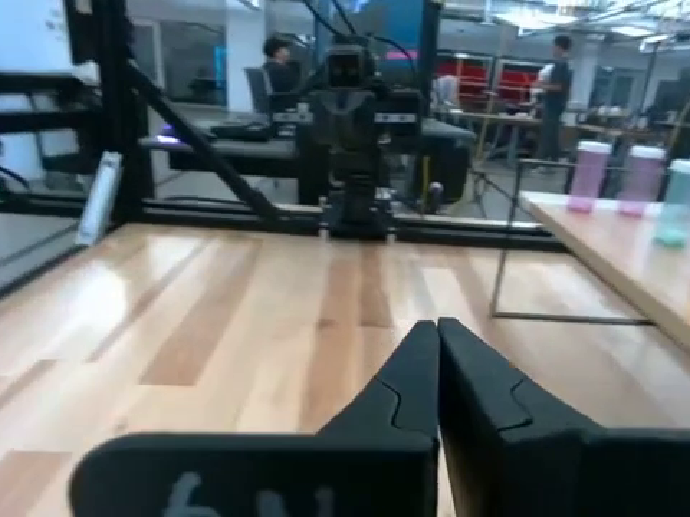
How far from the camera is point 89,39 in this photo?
673 millimetres

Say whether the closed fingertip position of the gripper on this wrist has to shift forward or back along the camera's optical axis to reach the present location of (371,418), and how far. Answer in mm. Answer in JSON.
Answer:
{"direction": "back", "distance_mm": 46}

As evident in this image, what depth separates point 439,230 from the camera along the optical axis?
2.516 feet

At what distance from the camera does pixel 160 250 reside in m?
0.660

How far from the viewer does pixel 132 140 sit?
0.724 meters

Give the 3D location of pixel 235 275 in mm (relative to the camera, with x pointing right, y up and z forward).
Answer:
(-136, -21, 601)

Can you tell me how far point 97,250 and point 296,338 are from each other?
0.345m

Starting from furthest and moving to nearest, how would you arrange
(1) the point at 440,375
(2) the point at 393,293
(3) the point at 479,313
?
(2) the point at 393,293
(3) the point at 479,313
(1) the point at 440,375

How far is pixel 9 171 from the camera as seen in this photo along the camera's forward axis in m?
0.788

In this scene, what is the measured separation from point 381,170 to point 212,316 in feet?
1.154

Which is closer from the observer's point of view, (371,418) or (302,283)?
(371,418)

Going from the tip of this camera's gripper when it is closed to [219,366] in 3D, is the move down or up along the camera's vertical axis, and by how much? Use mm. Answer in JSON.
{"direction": "down", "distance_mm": 75}

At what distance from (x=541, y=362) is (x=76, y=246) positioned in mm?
602

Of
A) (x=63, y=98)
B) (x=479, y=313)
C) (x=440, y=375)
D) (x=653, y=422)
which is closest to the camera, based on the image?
(x=440, y=375)

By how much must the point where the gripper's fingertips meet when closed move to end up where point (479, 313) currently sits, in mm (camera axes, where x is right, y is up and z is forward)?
(135, -45, 420)

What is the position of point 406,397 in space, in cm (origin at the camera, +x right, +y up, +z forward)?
(0.9, -2.0, 6.7)

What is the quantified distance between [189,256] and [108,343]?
0.728ft

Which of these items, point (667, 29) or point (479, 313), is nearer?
point (479, 313)

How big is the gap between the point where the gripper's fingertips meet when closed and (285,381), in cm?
31.3

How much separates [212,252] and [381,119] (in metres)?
0.298

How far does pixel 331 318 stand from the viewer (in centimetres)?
50.7

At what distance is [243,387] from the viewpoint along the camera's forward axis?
15.38 inches

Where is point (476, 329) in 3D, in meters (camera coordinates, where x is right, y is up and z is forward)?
(0.143, -0.077, 0.495)

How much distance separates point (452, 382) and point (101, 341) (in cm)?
44.1

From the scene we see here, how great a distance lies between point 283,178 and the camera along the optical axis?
116.4 centimetres

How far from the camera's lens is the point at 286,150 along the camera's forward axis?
1.143 meters
